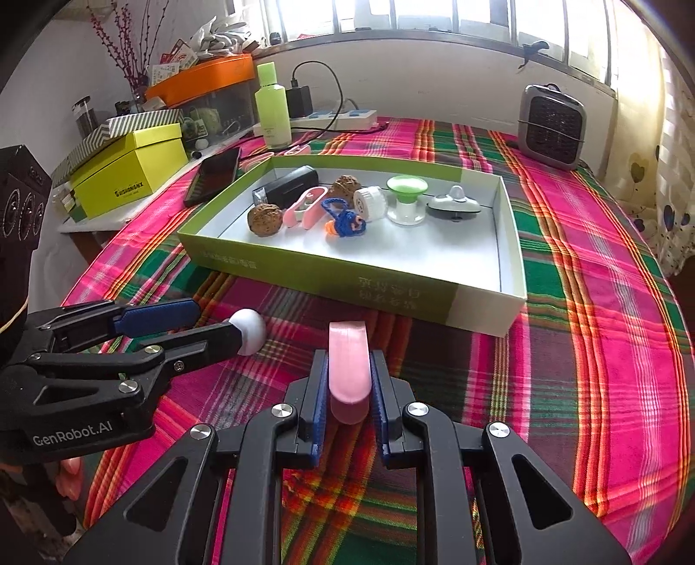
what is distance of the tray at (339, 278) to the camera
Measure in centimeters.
14.8 centimeters from the camera.
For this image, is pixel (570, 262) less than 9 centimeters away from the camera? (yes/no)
no
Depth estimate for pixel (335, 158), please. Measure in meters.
Pixel (335, 158) sits about 0.244 meters away.
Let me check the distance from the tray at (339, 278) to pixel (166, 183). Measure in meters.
Straight line: 0.467 meters.
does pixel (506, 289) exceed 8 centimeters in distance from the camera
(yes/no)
yes
